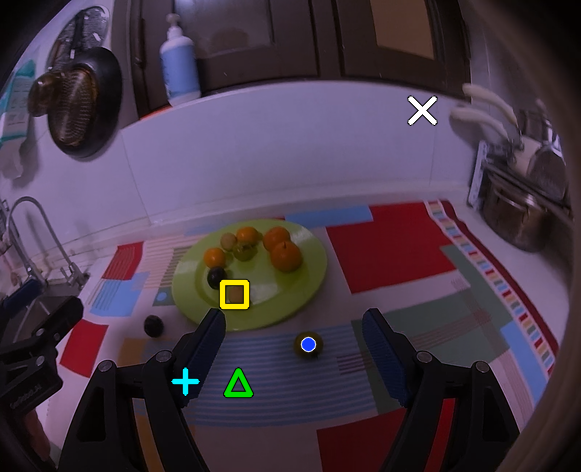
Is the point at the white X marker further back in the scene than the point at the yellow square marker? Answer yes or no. Yes.
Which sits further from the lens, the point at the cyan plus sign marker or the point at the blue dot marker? The point at the blue dot marker.
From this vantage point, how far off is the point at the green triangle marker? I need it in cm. 18.4cm.
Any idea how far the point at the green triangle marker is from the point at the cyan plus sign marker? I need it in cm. 15.0cm.
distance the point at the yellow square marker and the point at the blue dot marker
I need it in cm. 10.4cm.
